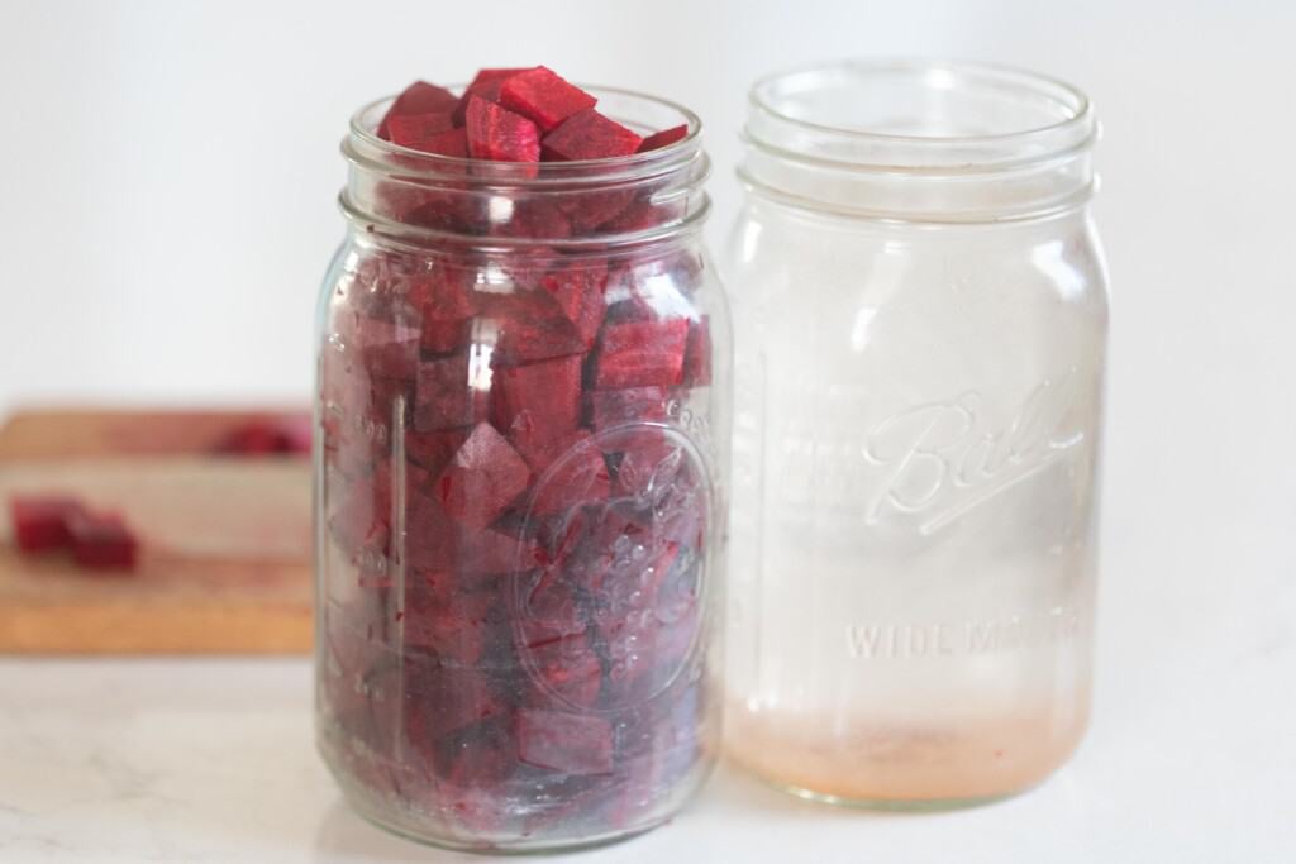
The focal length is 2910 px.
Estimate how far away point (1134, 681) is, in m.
0.827
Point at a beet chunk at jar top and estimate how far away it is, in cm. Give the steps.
Position in the image: (543, 98)
Edges: (499, 89), (592, 106)
Size in the image = sqrt((592 - 499)**2 + (106 - 89)**2) = 95 px
Real size ~ 2.2 cm
Distance from the camera = focal length * real size / size in the image = 2910 * 2.2 / 95 = 67.4 cm
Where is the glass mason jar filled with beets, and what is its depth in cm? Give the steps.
Position in the image: (523, 469)
Edges: (517, 845), (523, 74)
Size in the image = sqrt((523 - 517)**2 + (845 - 74)**2) = 771 px
Real size ~ 18.0 cm
Distance from the camera = focal length * real size / size in the image = 2910 * 18.0 / 771 = 67.9 cm
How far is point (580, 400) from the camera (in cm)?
66.6
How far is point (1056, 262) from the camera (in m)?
0.719
